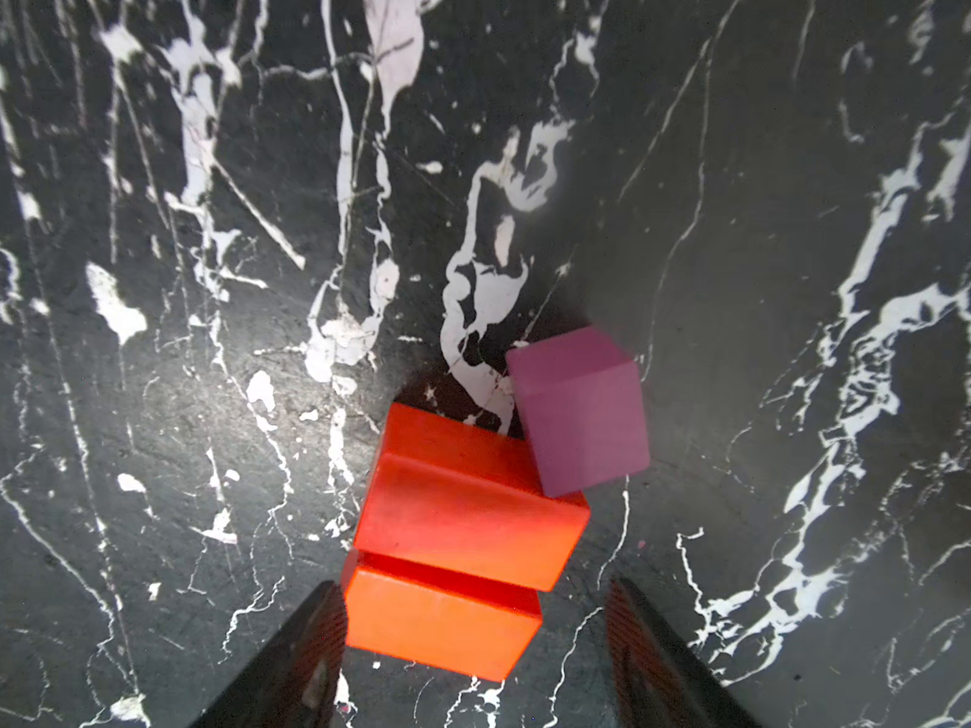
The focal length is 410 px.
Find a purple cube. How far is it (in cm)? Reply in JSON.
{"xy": [578, 409], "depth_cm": 10.0}
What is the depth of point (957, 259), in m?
0.128
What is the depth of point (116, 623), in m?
0.147
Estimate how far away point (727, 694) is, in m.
0.077
